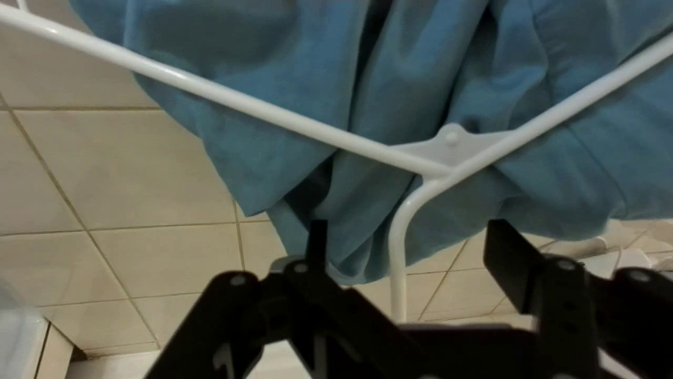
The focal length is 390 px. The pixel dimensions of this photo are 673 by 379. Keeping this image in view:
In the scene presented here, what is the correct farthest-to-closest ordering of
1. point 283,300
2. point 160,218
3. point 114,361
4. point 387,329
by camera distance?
1. point 114,361
2. point 160,218
3. point 283,300
4. point 387,329

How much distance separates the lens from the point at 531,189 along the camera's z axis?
146 millimetres

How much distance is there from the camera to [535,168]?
0.476 ft

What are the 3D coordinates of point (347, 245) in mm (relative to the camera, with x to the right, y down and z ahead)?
(5, 28, 200)

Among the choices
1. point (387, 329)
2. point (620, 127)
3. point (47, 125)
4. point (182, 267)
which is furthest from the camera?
point (182, 267)

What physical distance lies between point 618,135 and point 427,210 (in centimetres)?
7.5

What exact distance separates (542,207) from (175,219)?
0.259m

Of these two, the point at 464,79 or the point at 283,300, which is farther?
the point at 464,79

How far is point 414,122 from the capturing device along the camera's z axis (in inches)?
6.10

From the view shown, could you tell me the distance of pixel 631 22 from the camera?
12.7cm

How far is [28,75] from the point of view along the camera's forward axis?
202mm

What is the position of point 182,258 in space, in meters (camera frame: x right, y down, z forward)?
(-0.139, 0.060, 0.345)

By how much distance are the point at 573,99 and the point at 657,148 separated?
0.032 m

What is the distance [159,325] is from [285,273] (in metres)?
0.386

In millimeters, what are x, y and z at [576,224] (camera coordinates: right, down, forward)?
(89, 12, 145)

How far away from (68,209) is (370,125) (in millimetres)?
247

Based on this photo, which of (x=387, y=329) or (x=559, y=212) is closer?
(x=387, y=329)

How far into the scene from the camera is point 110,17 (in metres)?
0.139

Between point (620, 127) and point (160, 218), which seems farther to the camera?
point (160, 218)

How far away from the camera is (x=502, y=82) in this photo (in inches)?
5.64

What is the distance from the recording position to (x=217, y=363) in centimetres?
8.4

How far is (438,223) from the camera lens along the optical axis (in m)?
0.181

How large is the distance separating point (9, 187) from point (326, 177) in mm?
226
